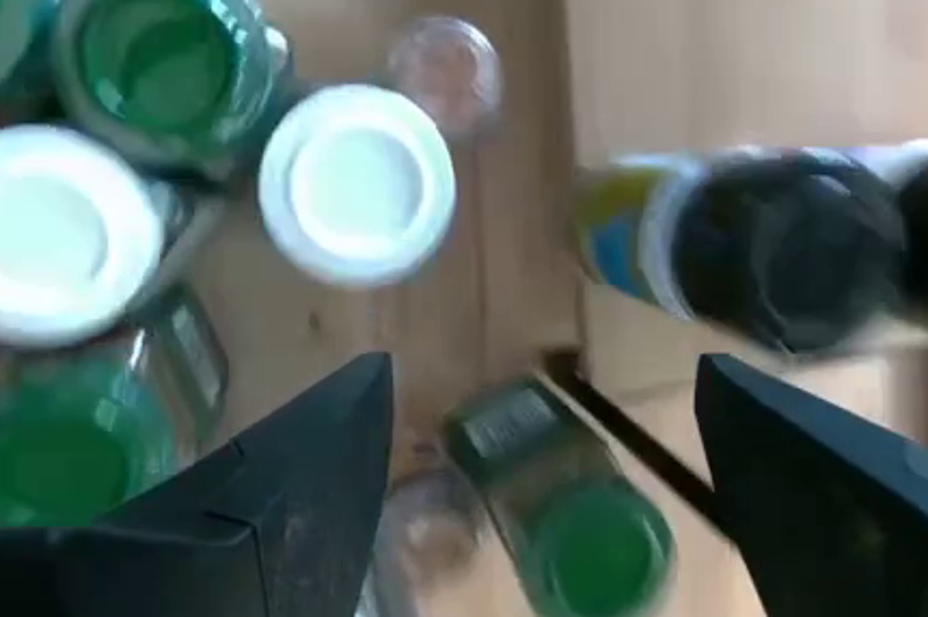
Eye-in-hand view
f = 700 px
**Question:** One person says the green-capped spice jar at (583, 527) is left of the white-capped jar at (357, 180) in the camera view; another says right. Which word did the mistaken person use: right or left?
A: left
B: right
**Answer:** A

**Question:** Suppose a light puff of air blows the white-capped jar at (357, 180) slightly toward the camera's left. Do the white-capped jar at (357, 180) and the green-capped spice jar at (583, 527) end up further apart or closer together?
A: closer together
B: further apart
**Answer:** B

